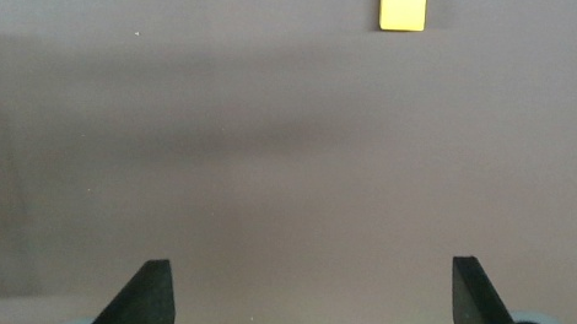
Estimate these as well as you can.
I'm aiming for the yellow block located at (x=403, y=4): left or right from here? Tell me briefly.
Right, as far as I can tell.
Would the gripper still be short of the yellow block located at (x=403, y=4) after advancing 200mm in the direction it points? Answer yes or no.
Yes
I'm the arm. In my wrist camera, how far is the yellow block located at (x=403, y=4) above or below where I'm pointing? Tell me briefly.
117mm up in the tool frame.
